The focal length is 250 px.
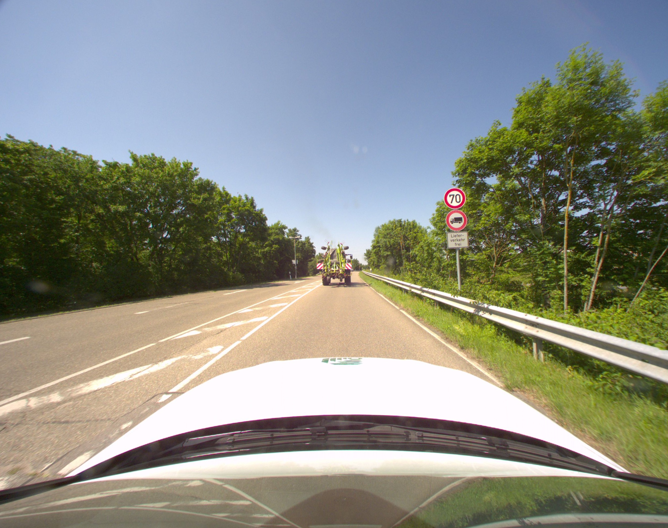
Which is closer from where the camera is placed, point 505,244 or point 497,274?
point 505,244

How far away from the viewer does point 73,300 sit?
14.6 meters

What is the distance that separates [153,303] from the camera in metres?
11.4

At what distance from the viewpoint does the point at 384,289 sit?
45.5ft

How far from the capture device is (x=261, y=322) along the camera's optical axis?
6855 millimetres

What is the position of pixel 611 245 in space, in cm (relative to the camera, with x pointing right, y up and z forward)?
(1064, 65, 975)

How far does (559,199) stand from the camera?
13.1 metres

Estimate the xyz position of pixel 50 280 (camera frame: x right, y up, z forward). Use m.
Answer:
(-15.40, -0.96, 13.35)

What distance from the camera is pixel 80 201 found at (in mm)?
13520

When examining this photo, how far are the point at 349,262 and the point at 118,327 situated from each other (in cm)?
1465

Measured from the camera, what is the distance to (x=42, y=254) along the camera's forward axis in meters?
13.2

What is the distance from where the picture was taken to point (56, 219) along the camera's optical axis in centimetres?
1414

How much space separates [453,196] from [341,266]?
1335 cm

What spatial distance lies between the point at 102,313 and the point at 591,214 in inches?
778

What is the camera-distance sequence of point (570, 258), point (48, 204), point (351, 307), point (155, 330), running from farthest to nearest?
point (48, 204) → point (570, 258) → point (351, 307) → point (155, 330)

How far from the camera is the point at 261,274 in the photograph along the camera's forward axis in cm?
3730

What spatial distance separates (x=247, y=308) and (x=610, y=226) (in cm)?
1454

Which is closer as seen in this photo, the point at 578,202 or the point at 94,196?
the point at 578,202

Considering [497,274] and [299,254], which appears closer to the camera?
[497,274]

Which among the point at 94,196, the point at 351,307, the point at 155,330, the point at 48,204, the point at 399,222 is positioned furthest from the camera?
the point at 399,222

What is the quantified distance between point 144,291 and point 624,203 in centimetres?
2670

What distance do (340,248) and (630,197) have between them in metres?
14.3

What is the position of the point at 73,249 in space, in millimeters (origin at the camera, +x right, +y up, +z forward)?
(-15707, 733, 14818)
